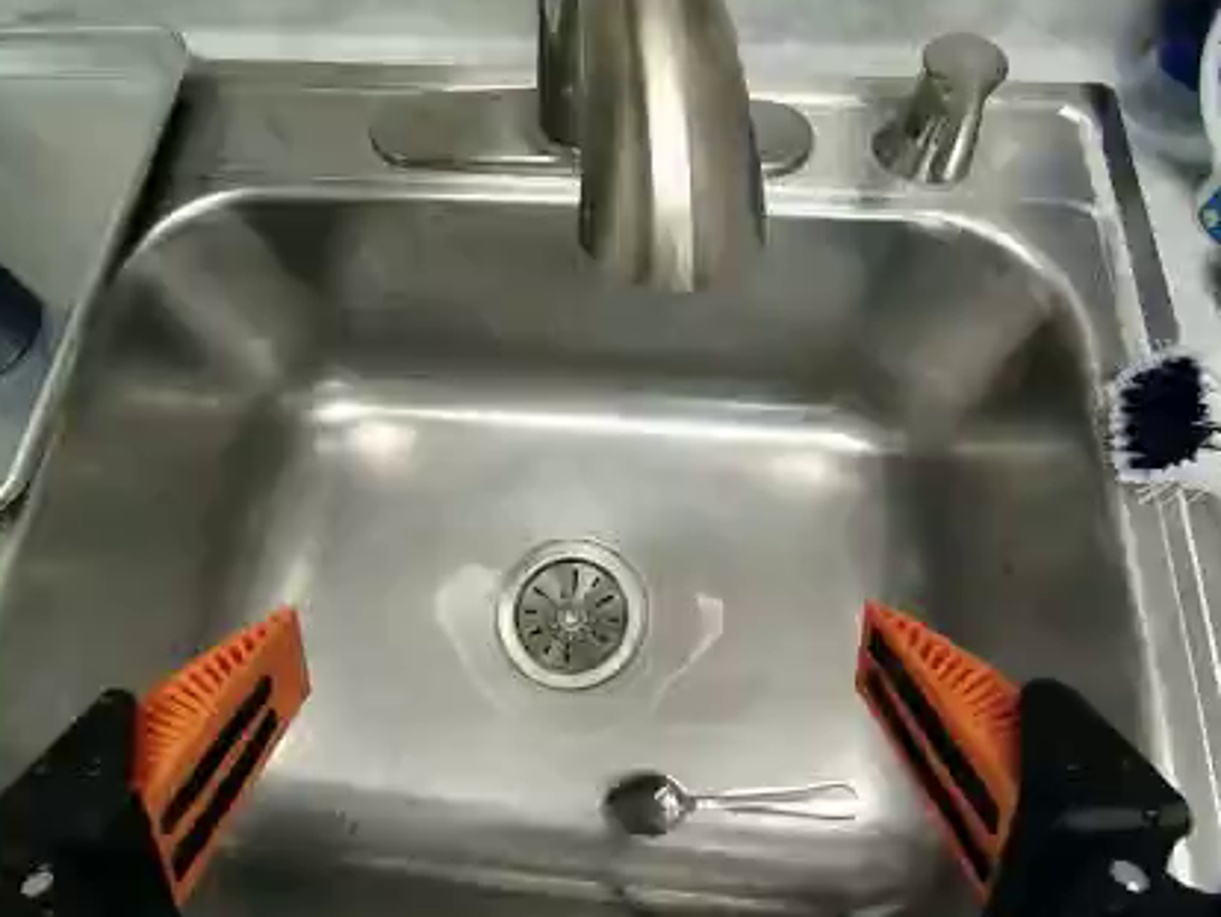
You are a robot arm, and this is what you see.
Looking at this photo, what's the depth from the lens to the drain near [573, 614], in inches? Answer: 22.0 inches
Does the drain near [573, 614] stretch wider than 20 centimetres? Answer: No
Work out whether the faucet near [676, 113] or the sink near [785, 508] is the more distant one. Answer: The sink
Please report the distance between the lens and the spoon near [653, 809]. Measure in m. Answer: 0.488 metres
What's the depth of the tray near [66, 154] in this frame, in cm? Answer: 43.8 centimetres
